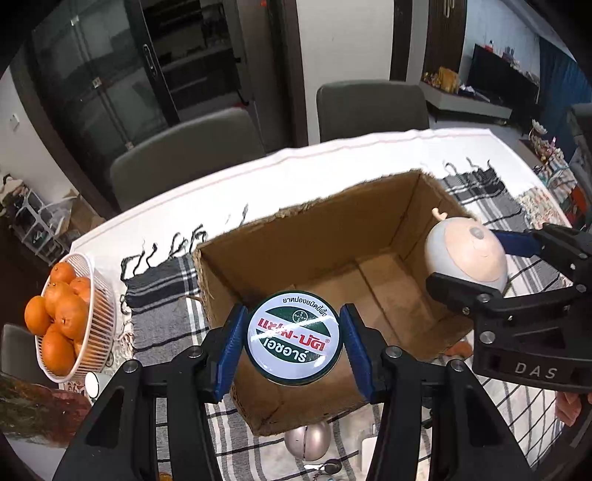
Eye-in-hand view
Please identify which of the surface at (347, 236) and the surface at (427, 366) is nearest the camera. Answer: surface at (427, 366)
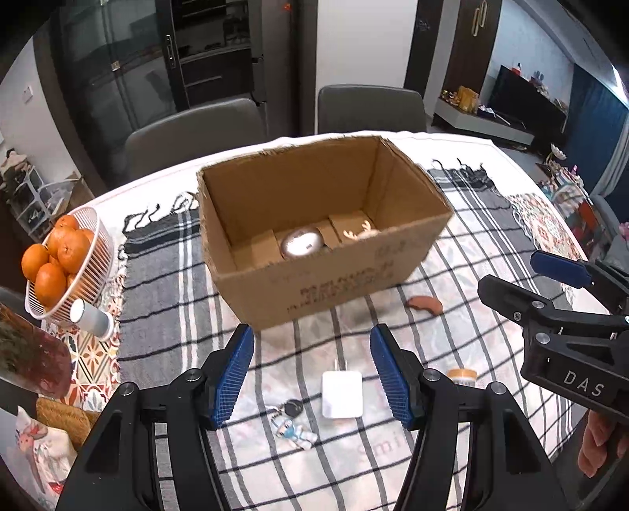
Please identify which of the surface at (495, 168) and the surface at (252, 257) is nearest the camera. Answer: surface at (252, 257)
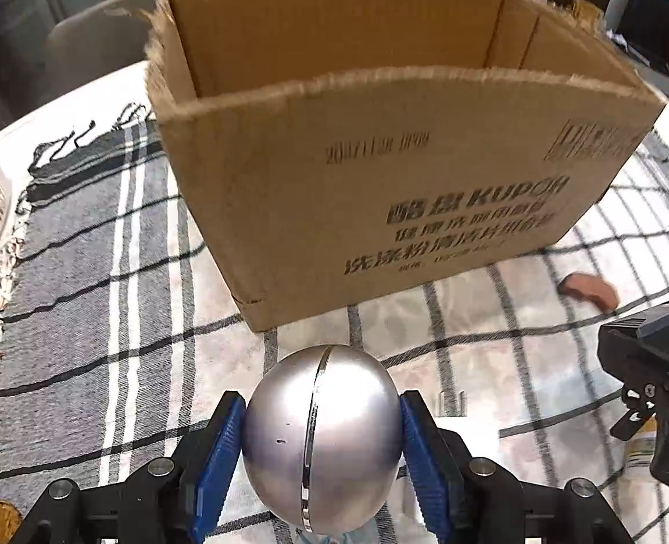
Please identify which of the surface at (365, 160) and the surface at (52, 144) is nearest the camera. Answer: surface at (365, 160)
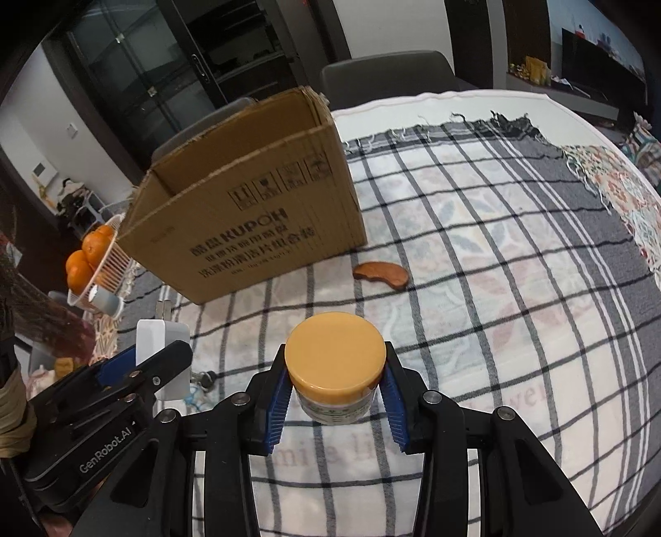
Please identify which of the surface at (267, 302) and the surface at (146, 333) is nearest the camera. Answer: surface at (146, 333)
